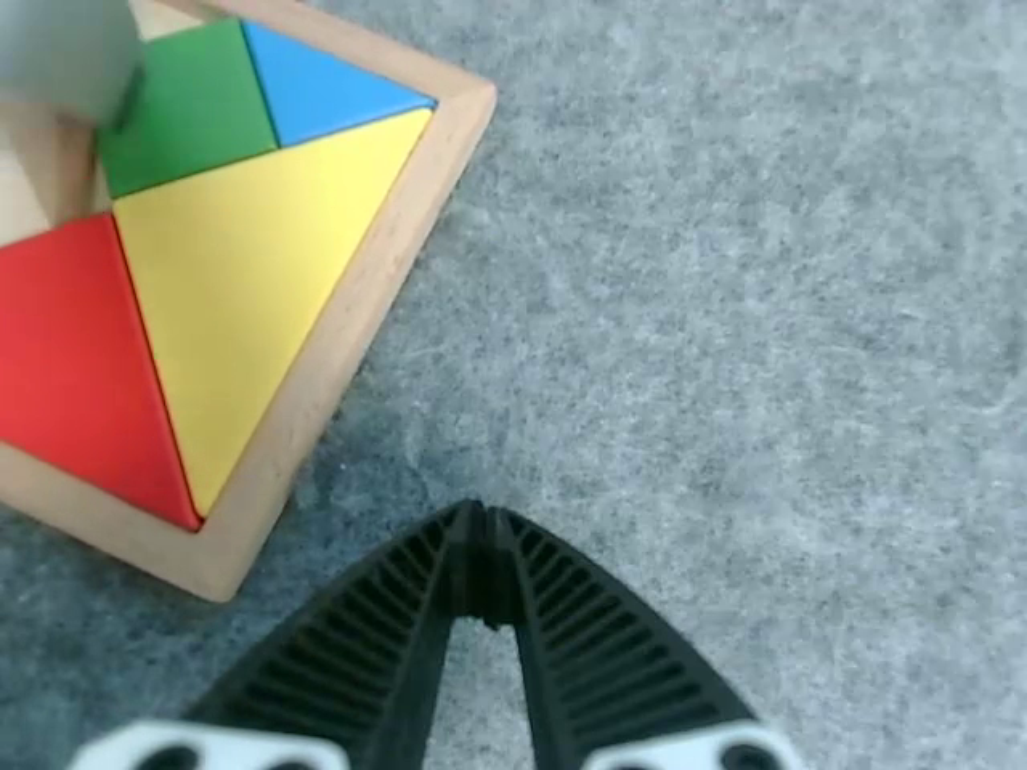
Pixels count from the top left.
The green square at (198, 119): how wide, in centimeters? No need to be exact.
Around 3 centimeters, I'd say.

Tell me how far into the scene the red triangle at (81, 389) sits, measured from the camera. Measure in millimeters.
The depth is 136 millimeters.

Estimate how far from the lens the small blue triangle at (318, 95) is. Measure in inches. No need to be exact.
Close to 6 inches.

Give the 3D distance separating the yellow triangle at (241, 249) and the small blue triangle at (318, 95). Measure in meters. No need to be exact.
0.04 meters or so.

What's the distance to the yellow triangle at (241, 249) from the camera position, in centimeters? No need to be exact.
14 centimeters from the camera.

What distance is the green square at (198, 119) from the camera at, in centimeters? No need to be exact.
Its depth is about 15 centimeters.

